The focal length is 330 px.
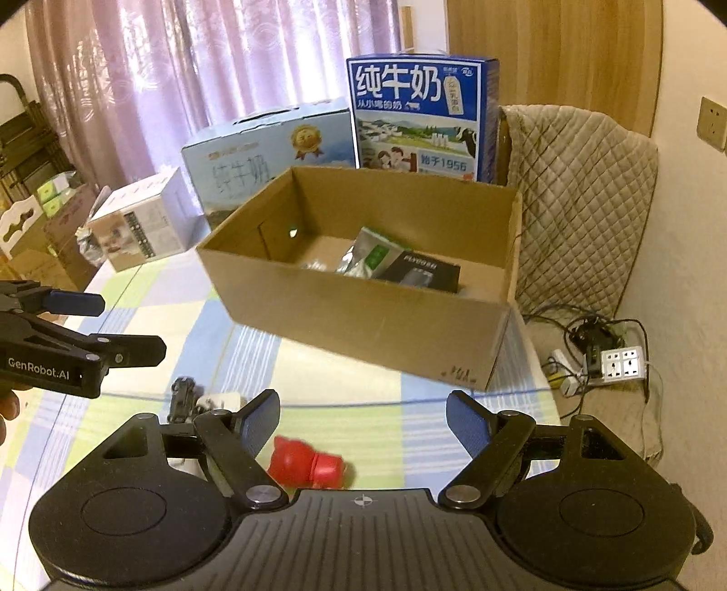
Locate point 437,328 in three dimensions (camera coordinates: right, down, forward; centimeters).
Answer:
(6.3, 1.1, 28.4)

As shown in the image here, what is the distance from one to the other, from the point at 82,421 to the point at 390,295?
0.45 metres

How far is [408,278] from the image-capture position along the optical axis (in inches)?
15.42

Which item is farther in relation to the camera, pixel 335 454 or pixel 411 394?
pixel 411 394

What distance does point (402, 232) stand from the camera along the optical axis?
482 mm

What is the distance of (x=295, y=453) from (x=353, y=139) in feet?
1.43

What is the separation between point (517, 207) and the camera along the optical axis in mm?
334

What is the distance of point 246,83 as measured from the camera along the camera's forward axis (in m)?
1.10

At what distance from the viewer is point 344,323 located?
33.4 centimetres

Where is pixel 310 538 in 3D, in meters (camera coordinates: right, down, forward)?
(-0.009, 0.036, 0.046)

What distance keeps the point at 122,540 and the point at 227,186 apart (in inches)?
21.65

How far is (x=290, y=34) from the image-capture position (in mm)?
975

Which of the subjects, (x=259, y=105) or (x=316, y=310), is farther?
(x=259, y=105)

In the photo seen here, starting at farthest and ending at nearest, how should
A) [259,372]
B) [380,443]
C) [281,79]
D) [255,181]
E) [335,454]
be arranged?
1. [281,79]
2. [255,181]
3. [259,372]
4. [380,443]
5. [335,454]

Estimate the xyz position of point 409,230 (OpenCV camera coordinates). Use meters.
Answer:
(0.066, -0.121, 0.475)

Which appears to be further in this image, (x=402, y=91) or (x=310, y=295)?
(x=402, y=91)

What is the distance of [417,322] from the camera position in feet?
0.95

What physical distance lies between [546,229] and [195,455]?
0.69m

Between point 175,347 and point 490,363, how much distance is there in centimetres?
39.7

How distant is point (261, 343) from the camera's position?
0.41 metres

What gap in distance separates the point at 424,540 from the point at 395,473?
264 millimetres

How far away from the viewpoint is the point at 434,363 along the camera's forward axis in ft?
1.06

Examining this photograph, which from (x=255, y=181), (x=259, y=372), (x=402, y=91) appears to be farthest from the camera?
(x=255, y=181)
